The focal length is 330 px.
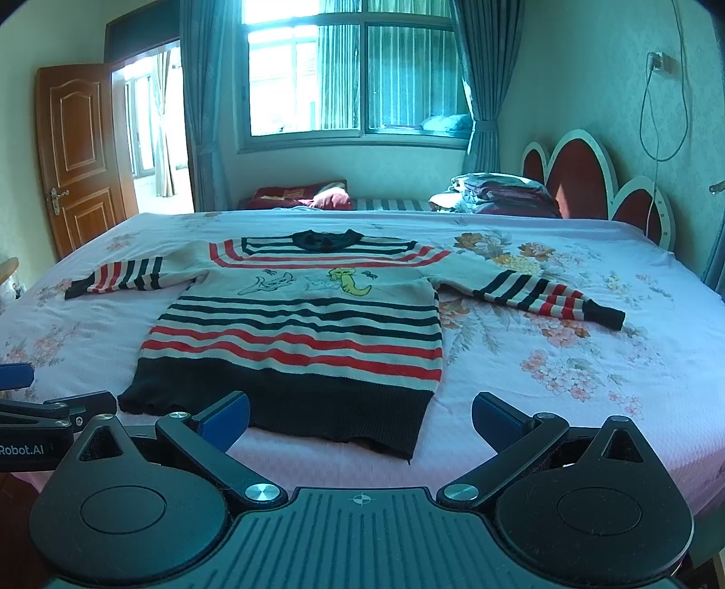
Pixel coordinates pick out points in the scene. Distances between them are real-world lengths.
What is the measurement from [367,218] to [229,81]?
1852 mm

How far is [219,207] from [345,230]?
1721mm

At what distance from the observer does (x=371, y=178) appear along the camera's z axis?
219.3 centimetres

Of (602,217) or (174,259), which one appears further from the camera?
(602,217)

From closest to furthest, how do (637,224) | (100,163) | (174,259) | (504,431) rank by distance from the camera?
(504,431) < (174,259) < (637,224) < (100,163)

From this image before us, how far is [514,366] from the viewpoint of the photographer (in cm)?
39.7

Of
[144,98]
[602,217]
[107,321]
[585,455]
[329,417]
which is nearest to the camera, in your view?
[585,455]

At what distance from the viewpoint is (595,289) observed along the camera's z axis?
1.870 ft

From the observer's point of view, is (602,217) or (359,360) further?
(602,217)

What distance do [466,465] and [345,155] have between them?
2.214m

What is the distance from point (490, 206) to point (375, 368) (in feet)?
3.833

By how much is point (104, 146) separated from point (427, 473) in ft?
9.819

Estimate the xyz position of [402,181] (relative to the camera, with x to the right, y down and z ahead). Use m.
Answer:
(0.284, -0.903, 2.199)

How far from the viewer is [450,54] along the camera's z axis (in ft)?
5.830

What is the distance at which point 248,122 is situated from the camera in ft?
6.685

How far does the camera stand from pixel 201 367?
1.223 ft

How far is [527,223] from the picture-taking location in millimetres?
880

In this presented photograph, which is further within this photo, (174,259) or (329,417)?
(174,259)

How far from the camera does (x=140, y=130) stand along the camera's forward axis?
317.0cm

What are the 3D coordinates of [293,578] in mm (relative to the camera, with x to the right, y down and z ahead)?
(-10, 38, 37)

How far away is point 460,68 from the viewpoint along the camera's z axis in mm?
1811

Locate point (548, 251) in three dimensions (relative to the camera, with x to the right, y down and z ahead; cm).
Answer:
(45.5, -15.2, 72.7)

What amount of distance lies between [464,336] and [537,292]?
8.13 inches
